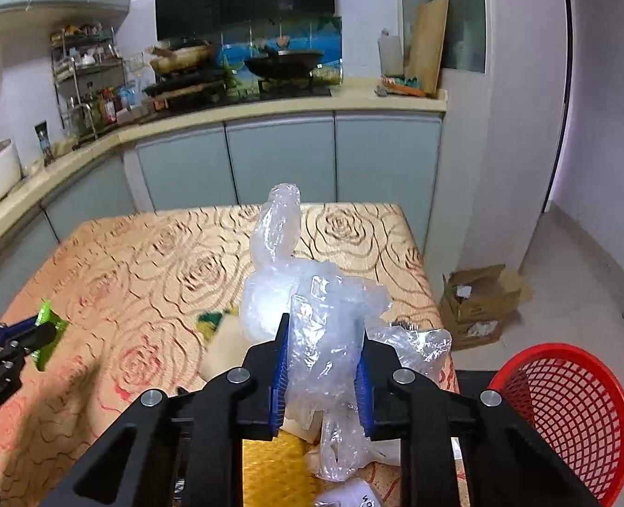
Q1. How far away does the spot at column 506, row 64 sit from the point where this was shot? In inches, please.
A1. 19.4

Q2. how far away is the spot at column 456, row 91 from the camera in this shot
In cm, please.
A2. 72.0

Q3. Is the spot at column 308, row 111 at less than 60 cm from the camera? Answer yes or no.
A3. No.

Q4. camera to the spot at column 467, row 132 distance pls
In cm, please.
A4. 71.6

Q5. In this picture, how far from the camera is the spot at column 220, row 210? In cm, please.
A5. 45.3

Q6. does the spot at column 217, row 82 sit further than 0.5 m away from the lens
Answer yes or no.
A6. Yes.

